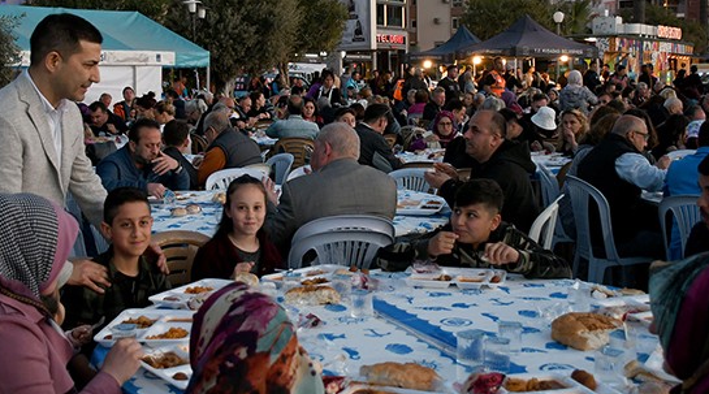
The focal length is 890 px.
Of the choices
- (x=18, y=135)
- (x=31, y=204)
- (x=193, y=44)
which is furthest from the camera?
(x=193, y=44)

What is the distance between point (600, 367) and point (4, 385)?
6.28 feet

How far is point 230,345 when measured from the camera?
2.06 metres

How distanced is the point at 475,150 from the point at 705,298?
472 cm

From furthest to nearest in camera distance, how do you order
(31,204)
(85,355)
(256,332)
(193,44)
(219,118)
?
(193,44)
(219,118)
(85,355)
(31,204)
(256,332)

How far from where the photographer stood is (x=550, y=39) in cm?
2395

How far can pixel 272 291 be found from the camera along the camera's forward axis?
4106 mm

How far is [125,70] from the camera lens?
80.7 ft

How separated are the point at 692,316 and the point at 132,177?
603 centimetres

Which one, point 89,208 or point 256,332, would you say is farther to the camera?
point 89,208

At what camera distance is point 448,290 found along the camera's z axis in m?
4.19

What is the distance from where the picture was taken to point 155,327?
349 cm

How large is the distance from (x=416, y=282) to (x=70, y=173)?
1952mm

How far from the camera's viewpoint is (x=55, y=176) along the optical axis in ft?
14.4

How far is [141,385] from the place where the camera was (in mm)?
2959

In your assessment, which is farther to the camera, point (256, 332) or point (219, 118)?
point (219, 118)

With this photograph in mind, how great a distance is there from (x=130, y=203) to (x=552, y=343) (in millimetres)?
2159

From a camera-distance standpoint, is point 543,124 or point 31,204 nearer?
point 31,204

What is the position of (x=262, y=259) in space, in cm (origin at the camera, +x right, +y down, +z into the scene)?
(-52, 35, 497)

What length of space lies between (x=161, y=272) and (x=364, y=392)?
196 cm

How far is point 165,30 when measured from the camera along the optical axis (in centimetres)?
2612

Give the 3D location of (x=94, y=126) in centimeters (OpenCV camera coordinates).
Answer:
(-448, -121, 1530)

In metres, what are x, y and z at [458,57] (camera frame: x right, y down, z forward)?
(3.38, -4.52, 28.84)
